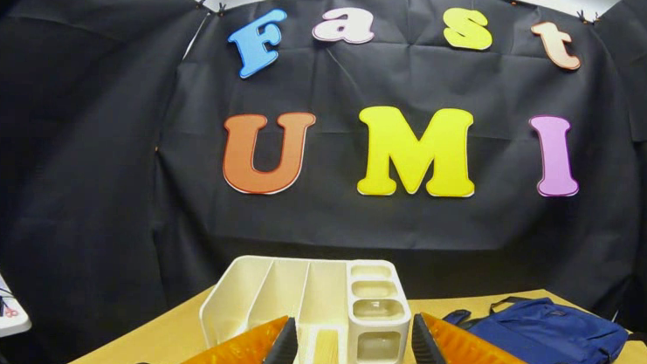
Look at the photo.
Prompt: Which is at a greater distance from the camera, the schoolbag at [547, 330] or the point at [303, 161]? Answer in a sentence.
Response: The point at [303, 161] is the more distant one.

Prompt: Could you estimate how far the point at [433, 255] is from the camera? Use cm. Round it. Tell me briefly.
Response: Depth: 70 centimeters.

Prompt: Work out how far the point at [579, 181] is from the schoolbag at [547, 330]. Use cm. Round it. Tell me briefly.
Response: Somewhere around 56 centimeters.

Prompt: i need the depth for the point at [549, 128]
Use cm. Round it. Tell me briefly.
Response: Looks like 62 centimeters.

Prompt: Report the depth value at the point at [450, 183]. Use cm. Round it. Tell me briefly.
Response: Depth: 73 centimeters.

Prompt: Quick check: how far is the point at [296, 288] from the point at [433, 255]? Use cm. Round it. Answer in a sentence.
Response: It comes to 40 centimeters.

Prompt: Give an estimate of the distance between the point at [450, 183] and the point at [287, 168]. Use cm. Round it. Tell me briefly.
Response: Somewhere around 48 centimeters.

